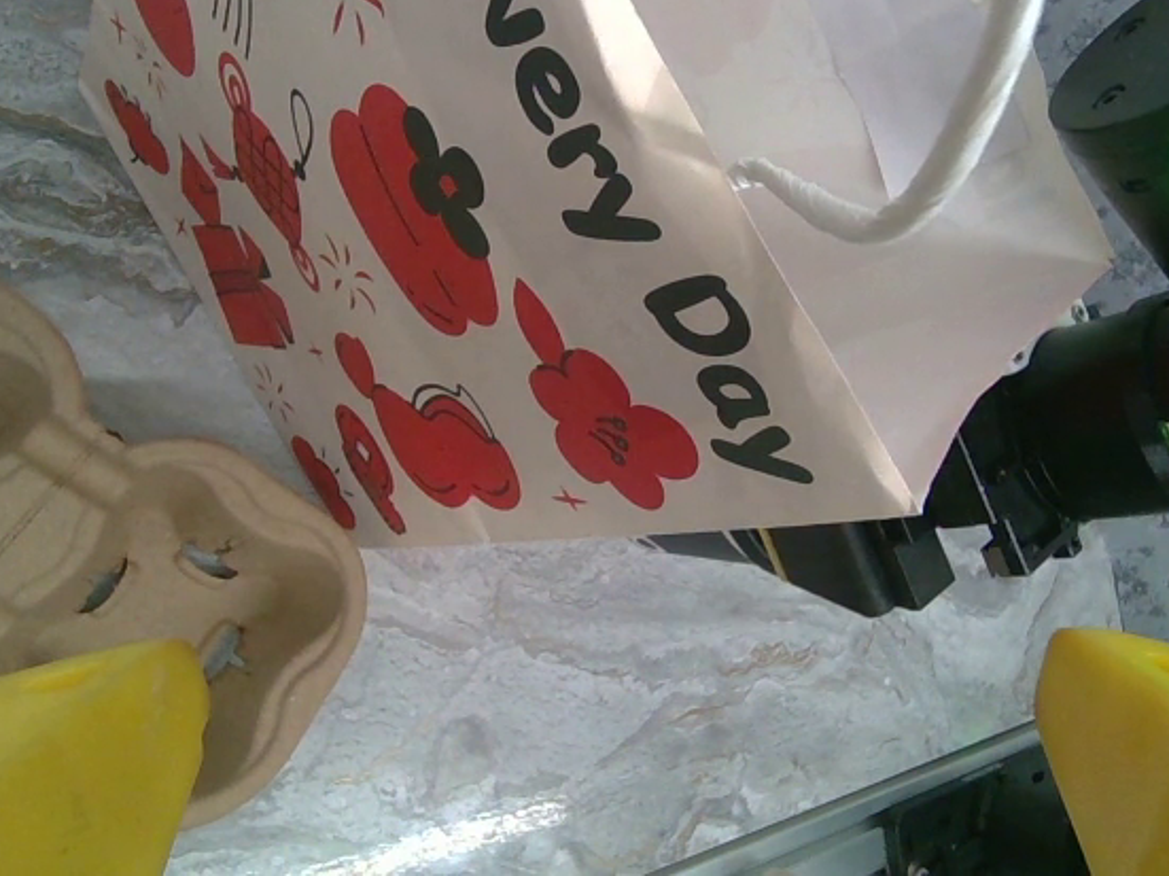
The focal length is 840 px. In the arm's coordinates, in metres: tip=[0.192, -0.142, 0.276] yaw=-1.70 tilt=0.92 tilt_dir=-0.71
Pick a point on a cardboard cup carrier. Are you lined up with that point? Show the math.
Cardboard cup carrier: at (107, 537)
Spot straight below the gripper: (190, 628)
Offset right in the picture ≈ -0.034 m
Offset up in the picture ≈ 0.029 m
Picture right, in the arm's axes = (cos(yaw), sin(yaw)) = (cos(-1.70), sin(-1.70)) = (-0.129, -0.992)
Picture up, in the arm's axes = (-sin(yaw), cos(yaw)) = (0.992, -0.129)
Move = offset right × picture right + offset up × picture up = -0.034 × (-0.129, -0.992) + 0.029 × (0.992, -0.129) = (0.033, 0.030) m
New position = tip + move = (0.192, -0.142) + (0.033, 0.030) = (0.225, -0.112) m
Distance to move = √(0.033² + 0.030²) = 0.045 m
Lined up (within 0.02 m)? 0.045 ≥ 0.02, so no
